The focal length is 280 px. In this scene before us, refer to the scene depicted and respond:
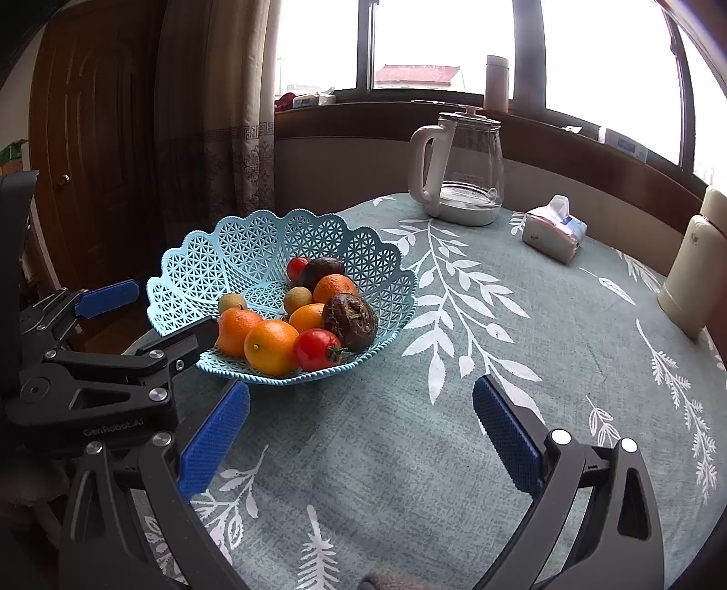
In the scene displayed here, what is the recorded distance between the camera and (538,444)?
0.063 m

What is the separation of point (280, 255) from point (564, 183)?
642mm

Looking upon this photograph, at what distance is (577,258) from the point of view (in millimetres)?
359

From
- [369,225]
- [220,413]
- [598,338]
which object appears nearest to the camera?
[220,413]

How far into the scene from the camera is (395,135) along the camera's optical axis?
674mm

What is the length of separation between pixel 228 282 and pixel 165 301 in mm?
80

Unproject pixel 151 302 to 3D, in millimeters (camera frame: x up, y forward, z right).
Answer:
(-1, 158, -148)

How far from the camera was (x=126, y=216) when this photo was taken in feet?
3.540

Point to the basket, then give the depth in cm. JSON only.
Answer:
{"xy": [255, 254], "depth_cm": 28.1}

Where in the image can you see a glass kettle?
[464,182]

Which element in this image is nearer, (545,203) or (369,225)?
(369,225)

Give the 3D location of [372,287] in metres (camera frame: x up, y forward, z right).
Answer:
(0.011, 0.257, 0.010)

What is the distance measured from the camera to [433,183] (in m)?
0.420

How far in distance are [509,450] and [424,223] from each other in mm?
390

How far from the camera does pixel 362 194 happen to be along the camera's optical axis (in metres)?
0.825

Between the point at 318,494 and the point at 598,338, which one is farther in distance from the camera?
the point at 598,338

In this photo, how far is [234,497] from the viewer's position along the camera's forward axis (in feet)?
0.396

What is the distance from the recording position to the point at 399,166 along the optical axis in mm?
718

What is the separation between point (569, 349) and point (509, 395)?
97mm
